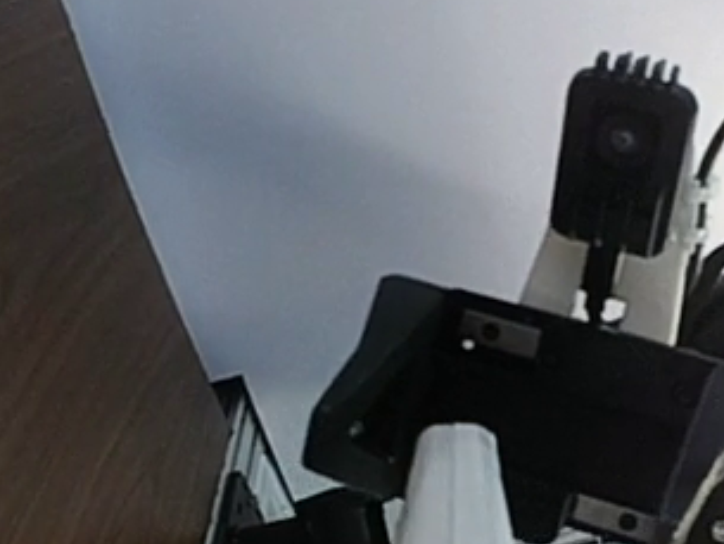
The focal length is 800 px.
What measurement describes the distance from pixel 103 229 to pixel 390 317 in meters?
0.432

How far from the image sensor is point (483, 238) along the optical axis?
0.751 metres

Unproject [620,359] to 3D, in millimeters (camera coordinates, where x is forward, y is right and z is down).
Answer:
(214, 72, 24)

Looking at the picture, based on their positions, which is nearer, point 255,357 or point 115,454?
point 115,454

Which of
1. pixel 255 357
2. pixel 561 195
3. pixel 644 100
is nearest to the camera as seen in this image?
pixel 644 100

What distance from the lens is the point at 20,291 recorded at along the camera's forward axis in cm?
45.3

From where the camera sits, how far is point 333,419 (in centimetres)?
18.7

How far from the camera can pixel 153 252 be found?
2.268 ft

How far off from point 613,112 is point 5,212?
1.250 ft

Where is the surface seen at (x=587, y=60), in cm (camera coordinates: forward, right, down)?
(68.9, 20.1, -19.4)

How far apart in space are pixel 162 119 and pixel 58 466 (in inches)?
14.32

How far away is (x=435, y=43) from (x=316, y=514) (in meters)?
0.411

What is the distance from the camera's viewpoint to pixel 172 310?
0.702m

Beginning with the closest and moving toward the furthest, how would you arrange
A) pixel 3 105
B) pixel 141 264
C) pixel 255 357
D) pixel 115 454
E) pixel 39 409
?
pixel 39 409, pixel 3 105, pixel 115 454, pixel 141 264, pixel 255 357

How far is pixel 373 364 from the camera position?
206 mm

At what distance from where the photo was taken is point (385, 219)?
29.24 inches

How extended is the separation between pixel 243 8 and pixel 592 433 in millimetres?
556

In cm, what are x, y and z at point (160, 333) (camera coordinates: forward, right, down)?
(65.9, -17.0, 5.0)

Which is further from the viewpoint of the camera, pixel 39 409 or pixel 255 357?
pixel 255 357

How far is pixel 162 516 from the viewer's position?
1.814ft

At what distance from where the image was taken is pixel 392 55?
2.261 ft

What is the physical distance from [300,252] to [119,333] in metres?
0.223

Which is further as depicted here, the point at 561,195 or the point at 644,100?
the point at 561,195
